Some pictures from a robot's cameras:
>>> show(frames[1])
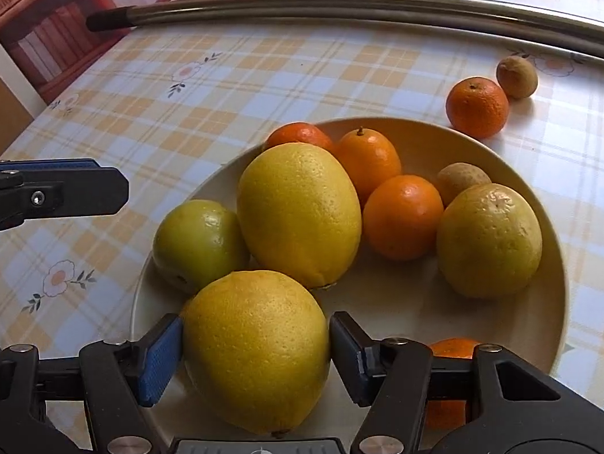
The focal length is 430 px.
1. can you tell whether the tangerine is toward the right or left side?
right
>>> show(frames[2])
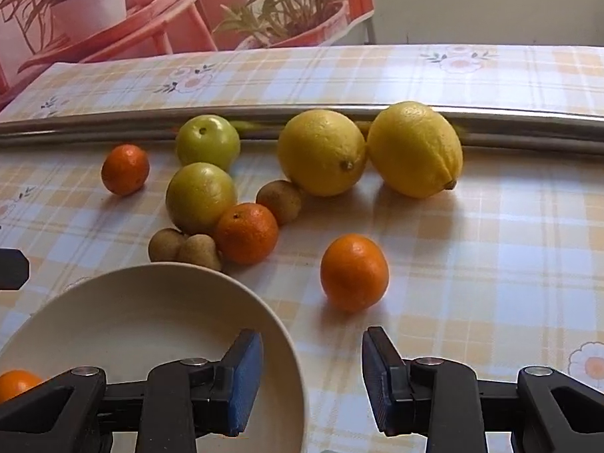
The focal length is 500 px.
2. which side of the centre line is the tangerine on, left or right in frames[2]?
left
